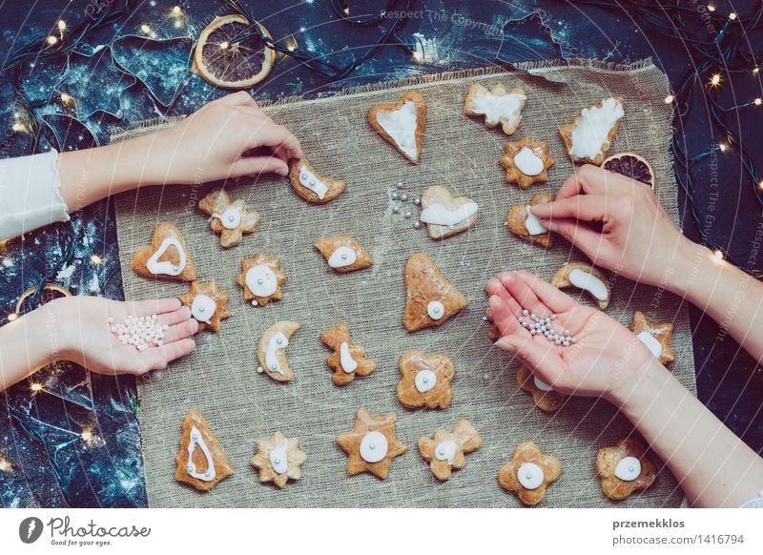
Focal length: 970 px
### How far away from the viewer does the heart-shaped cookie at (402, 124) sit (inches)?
~32.5 inches

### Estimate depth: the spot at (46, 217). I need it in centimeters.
~82.3 centimeters

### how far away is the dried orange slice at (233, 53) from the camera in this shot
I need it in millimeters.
~842 millimeters

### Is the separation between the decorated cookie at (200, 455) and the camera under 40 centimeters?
no

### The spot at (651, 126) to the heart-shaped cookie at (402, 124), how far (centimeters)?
~21.6 centimeters

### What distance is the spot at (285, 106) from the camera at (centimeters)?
~83.2 centimeters

